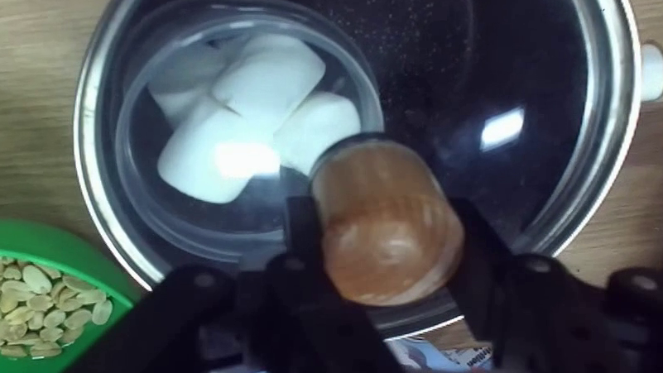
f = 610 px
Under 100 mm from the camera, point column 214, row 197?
No

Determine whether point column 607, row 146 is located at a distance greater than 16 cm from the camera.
Yes

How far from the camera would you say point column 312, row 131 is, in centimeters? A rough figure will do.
20

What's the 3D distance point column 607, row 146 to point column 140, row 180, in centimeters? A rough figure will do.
15

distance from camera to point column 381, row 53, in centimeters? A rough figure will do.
19

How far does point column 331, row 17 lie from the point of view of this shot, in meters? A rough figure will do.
0.19

